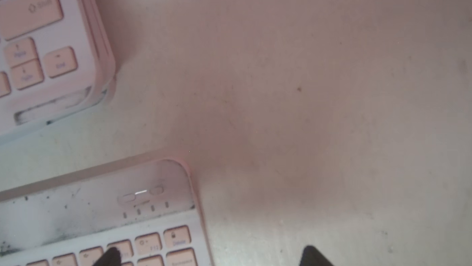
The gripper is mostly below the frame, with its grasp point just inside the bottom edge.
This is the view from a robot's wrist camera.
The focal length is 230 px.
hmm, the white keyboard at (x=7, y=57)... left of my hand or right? Left
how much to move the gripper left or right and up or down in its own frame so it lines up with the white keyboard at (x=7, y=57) Left: 0.091 m, up: 0.070 m
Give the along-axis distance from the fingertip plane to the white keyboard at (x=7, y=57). 0.040 m
